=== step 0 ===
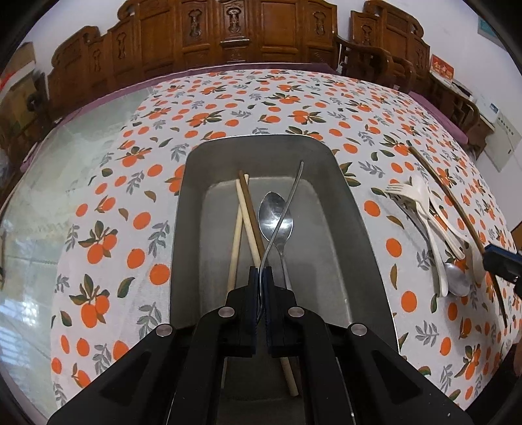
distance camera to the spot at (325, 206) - 184 millimeters
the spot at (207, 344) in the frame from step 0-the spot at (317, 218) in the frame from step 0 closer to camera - the spot at (207, 344) in the frame from step 0
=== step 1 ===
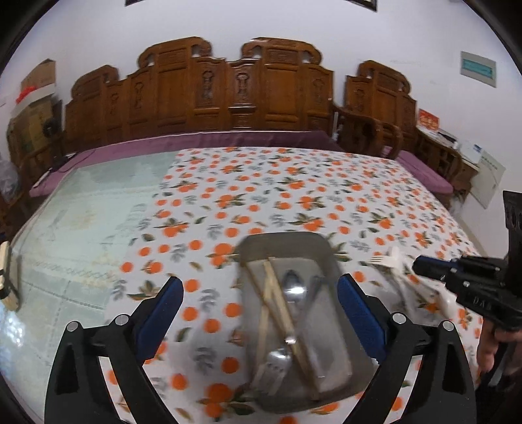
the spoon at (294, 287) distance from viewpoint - 239 millimeters
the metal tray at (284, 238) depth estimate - 268 millimeters
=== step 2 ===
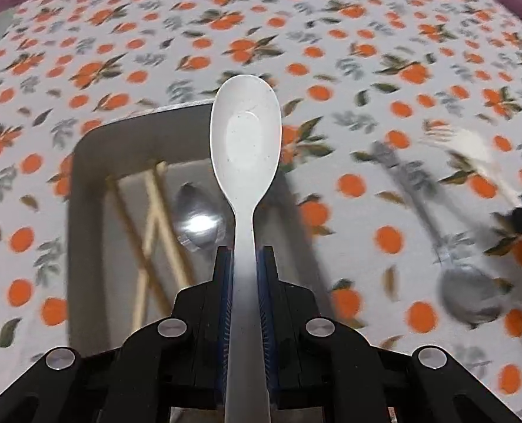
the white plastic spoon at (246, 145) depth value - 158 millimeters
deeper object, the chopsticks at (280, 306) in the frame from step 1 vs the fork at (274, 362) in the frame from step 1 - the chopsticks
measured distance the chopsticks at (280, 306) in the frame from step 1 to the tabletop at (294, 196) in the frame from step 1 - 252 millimeters
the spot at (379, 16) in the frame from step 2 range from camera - 403 millimeters
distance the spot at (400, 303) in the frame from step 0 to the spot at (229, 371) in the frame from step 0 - 156 millimeters
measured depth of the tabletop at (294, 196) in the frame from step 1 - 423 millimeters
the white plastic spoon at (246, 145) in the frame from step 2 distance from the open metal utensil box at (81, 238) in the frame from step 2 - 110 millimeters
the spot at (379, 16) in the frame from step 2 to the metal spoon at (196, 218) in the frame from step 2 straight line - 373 millimeters
